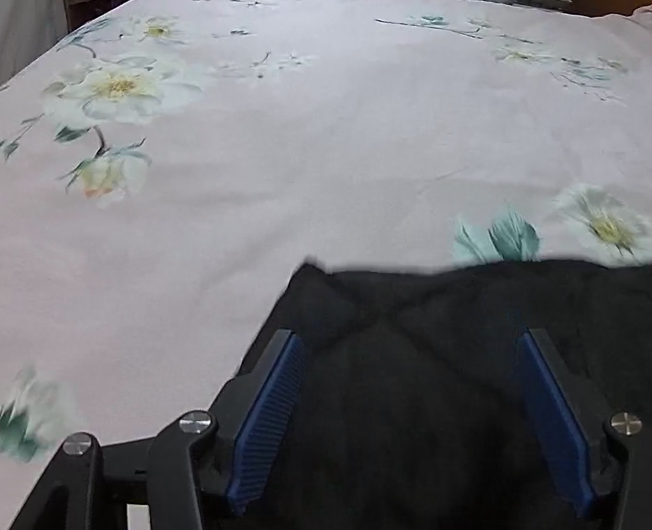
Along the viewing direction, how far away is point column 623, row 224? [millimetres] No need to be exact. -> 312 millimetres
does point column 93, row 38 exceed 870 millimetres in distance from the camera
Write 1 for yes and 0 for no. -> 0
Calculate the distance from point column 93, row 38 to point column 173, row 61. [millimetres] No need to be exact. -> 177 millimetres
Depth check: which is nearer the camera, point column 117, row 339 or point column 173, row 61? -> Point column 117, row 339
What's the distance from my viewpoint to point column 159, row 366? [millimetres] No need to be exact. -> 221 millimetres
